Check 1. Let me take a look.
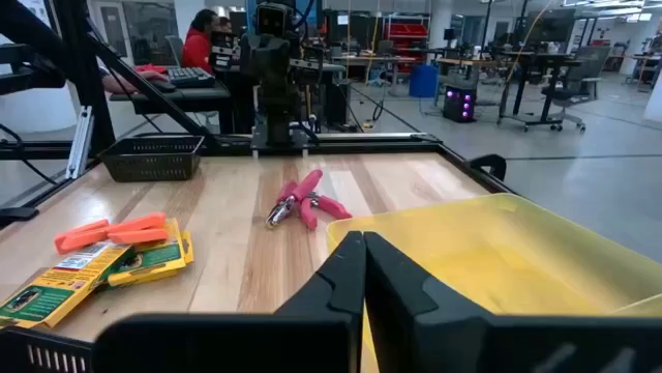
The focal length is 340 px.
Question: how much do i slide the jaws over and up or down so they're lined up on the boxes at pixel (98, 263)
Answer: 24.4 cm to the left; 13.2 cm down.

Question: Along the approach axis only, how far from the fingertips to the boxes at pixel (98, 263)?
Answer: 18.9 cm.

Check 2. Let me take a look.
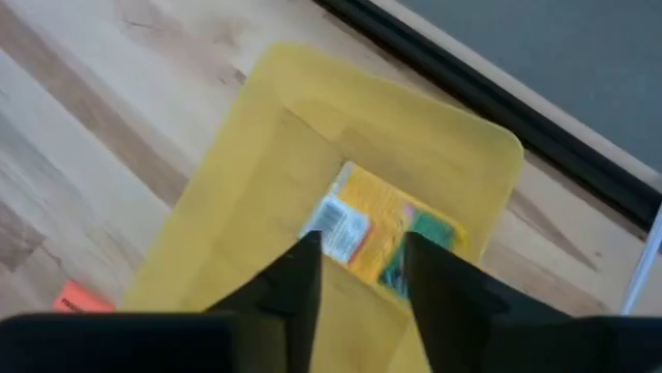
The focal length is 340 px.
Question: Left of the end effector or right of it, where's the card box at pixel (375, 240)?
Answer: Right.

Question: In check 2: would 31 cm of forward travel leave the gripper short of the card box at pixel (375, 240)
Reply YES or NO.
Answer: NO.

